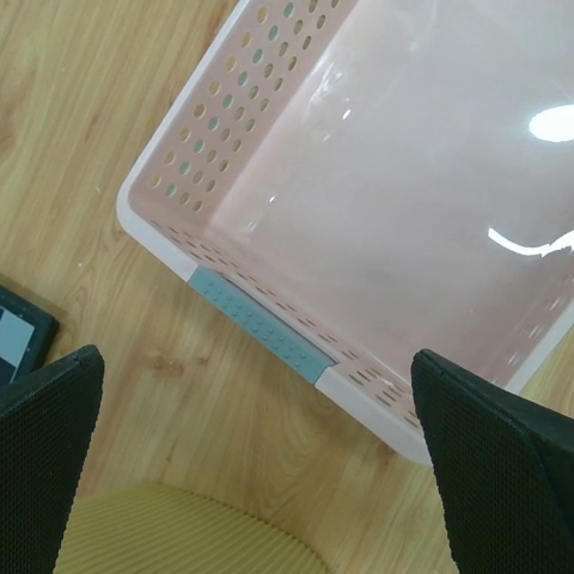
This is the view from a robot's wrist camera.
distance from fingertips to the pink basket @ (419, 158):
240 mm
